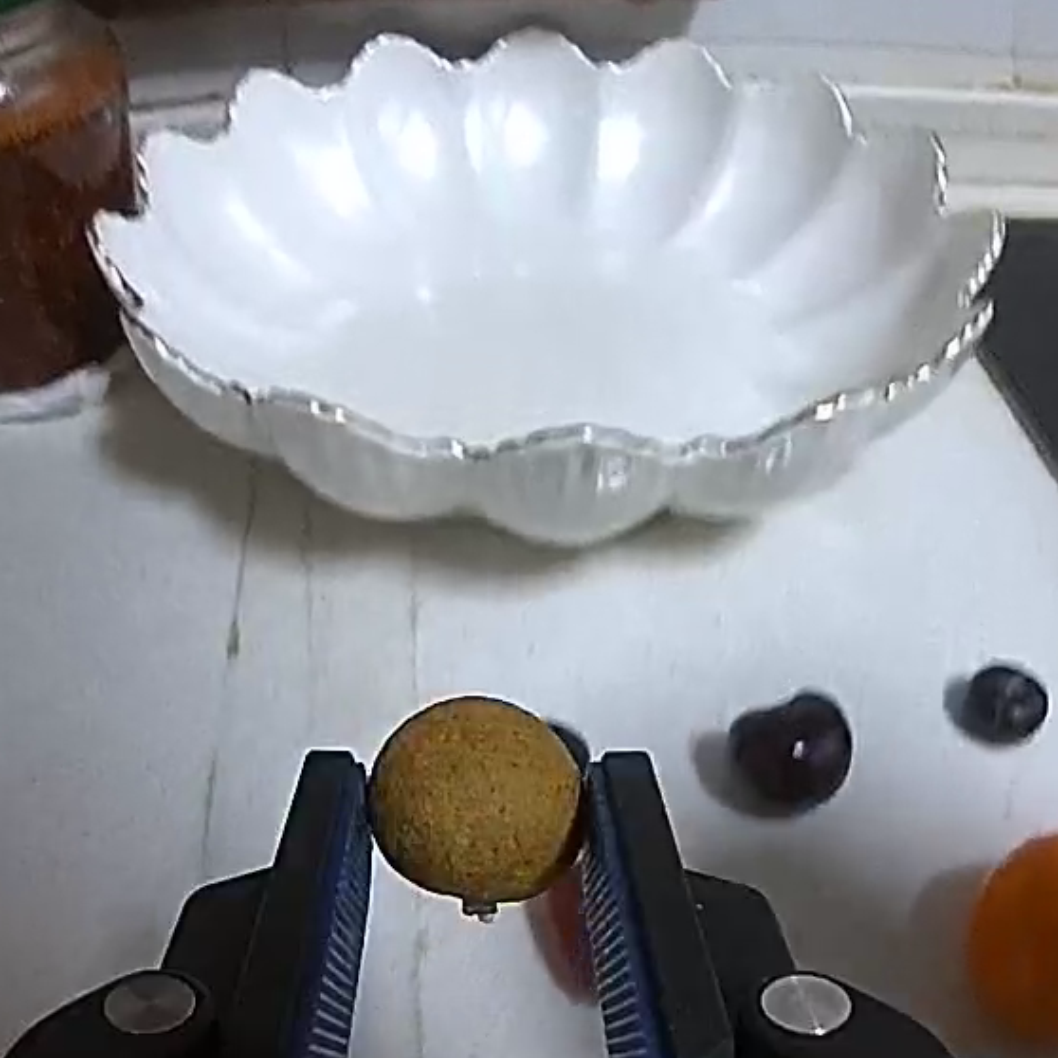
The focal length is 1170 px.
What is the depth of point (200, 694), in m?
0.29
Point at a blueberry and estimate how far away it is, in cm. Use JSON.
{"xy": [1005, 704], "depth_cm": 26.3}
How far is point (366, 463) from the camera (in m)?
0.27
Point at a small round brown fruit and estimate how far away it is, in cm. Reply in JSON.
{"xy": [480, 799], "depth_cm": 11.1}
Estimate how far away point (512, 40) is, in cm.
46.5
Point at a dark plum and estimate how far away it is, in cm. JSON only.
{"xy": [787, 751], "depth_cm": 24.7}
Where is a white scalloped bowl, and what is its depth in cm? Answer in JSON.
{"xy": [547, 454], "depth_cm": 25.4}
